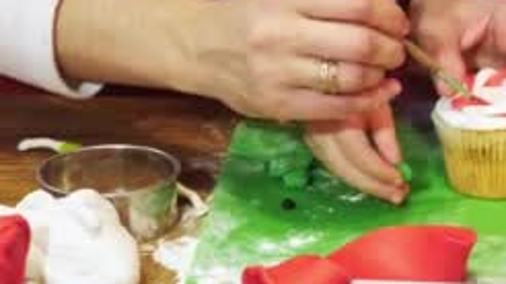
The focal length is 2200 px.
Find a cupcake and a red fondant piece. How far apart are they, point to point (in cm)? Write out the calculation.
Cupcake: at (492, 136), depth ≈ 131.3 cm
Red fondant piece: at (363, 266), depth ≈ 119.4 cm
Offset in the image plane ≈ 9.7 cm
Depth offset = 131.3 − 119.4 = 11.9 cm
Total distance = √(offset in the image plane² + depth offset²) = √(9.7² + 11.9²) = 15.4 cm
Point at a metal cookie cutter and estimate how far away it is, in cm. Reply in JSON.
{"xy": [120, 182], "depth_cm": 131.2}
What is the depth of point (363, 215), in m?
1.30
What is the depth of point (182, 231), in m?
1.27
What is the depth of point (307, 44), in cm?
124.4
